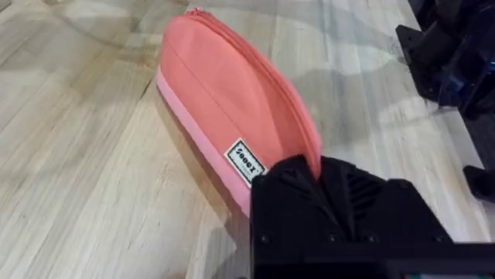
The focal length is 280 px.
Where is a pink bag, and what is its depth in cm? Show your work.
Position in the image: (236, 104)
Edge pixels: (191, 135), (279, 74)
Apparent size = sqrt((279 - 191)^2 + (135 - 74)^2) = 107 px
True size: about 8.4 cm
Distance = focal length * true size / apparent size = 280 * 8.4 / 107 = 22.0 cm
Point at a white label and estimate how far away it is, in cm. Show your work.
Position in the image: (248, 167)
Edge pixels: (236, 170), (254, 155)
Apparent size = sqrt((254 - 236)^2 + (170 - 155)^2) = 23 px
True size: about 1.7 cm
Distance = focal length * true size / apparent size = 280 * 1.7 / 23 = 20.7 cm
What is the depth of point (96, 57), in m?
0.318
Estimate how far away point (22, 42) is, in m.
0.305
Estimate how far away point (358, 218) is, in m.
0.139
